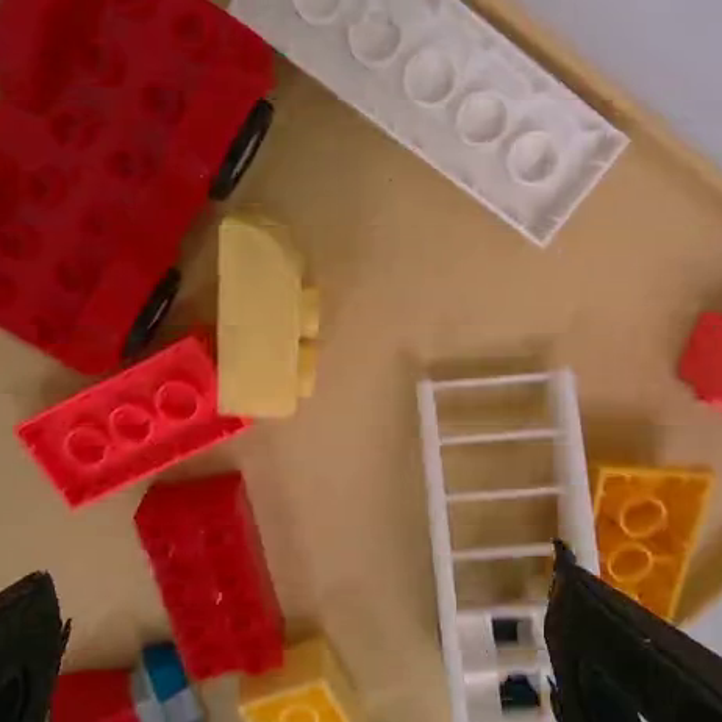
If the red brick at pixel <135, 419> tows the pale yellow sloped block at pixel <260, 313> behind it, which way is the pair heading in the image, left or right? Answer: left
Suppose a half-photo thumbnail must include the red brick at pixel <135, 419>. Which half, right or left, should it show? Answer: left
